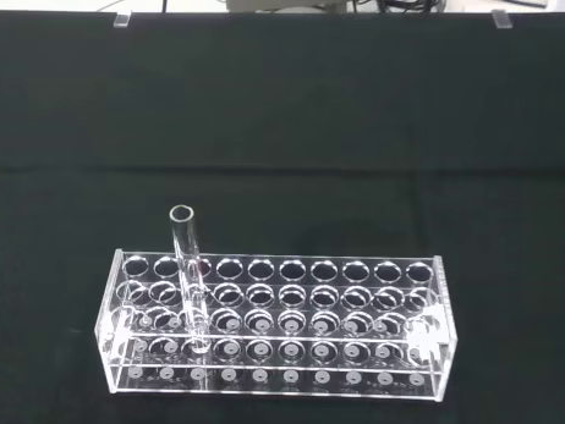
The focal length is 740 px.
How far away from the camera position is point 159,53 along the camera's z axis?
92.6cm

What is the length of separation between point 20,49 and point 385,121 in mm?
463

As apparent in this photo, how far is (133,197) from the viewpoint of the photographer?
2.379ft

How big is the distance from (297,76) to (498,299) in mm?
383

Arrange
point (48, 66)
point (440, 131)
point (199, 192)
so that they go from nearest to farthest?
point (199, 192) → point (440, 131) → point (48, 66)

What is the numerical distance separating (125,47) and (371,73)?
0.308 meters

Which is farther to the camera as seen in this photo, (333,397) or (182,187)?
(182,187)

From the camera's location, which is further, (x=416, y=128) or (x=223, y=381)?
(x=416, y=128)

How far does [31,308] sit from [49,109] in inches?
11.56

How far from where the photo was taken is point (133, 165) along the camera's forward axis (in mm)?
762

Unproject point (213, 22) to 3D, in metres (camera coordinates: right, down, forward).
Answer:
(-0.091, -0.250, 0.984)

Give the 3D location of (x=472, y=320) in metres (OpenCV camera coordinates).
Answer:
(0.155, 0.089, 0.617)

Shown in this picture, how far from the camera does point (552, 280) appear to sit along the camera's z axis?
0.651 metres

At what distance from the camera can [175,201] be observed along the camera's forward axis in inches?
28.45

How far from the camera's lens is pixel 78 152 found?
77.8cm

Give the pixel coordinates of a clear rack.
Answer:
[275, 326]

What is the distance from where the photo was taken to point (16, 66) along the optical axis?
900 millimetres

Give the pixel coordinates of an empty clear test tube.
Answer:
(191, 276)

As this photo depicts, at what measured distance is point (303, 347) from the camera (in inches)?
21.46
